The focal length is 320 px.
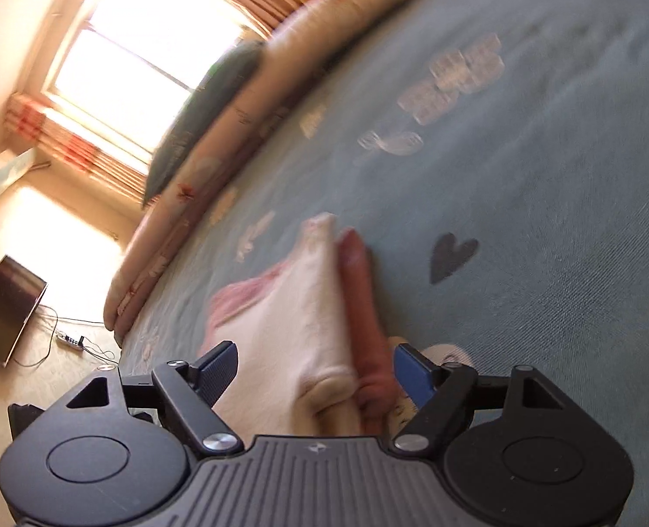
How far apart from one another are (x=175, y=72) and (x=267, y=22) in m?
0.861

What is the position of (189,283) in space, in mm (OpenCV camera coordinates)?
(-333, 49, 757)

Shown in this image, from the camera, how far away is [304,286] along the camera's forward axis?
0.243m

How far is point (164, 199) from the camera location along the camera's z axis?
40.78 inches

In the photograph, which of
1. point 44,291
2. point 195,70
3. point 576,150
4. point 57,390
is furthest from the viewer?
point 195,70

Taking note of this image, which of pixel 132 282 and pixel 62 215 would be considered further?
pixel 62 215

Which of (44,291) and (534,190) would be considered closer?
(534,190)

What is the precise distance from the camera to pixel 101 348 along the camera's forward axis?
1.784 meters

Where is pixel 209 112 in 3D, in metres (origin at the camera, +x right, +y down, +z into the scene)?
(-0.357, -0.479, 0.901)

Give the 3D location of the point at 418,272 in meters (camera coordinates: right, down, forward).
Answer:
(0.068, 0.007, 0.230)

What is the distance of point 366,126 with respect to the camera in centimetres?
43.1

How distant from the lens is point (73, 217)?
2.217 m

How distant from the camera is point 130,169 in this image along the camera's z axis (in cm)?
232.6

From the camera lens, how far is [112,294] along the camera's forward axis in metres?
1.299

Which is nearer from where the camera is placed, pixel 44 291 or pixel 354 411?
pixel 354 411

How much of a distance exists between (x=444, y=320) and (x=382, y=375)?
0.171 ft

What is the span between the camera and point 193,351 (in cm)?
52.4

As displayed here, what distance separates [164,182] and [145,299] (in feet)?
1.811

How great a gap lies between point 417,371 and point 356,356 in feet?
0.349

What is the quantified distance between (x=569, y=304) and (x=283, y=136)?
75.2cm

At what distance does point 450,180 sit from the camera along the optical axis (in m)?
0.247

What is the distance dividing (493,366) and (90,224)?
3.090 m

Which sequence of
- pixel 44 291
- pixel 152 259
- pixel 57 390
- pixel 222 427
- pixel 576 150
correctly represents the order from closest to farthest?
pixel 222 427 → pixel 576 150 → pixel 152 259 → pixel 57 390 → pixel 44 291
